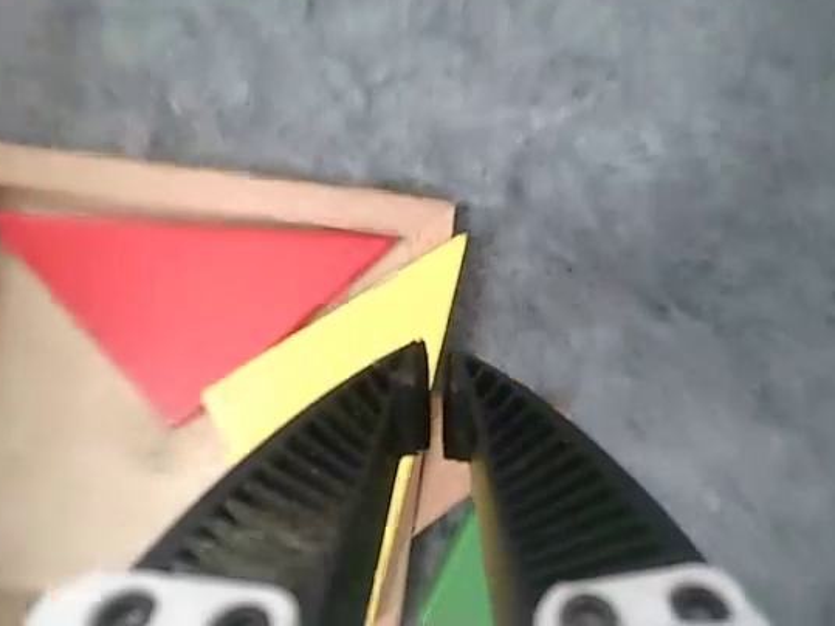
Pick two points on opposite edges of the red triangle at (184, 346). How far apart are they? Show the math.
True size ≈ 4.6 cm
Edges: (180, 421), (192, 226)
Apparent size = √((192 − 180)² + (421 − 226)²) = 195 px
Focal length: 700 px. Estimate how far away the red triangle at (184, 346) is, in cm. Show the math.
Depth = focal length × true size ÷ apparent size = 700 × 4.6 ÷ 195 = 16.5 cm
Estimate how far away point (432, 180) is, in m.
0.174
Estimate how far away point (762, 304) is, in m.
0.174
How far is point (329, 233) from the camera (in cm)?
16.5
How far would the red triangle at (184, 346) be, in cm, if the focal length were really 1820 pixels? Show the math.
Depth = focal length × true size ÷ apparent size = 1820 × 4.6 ÷ 195 = 42.9 cm
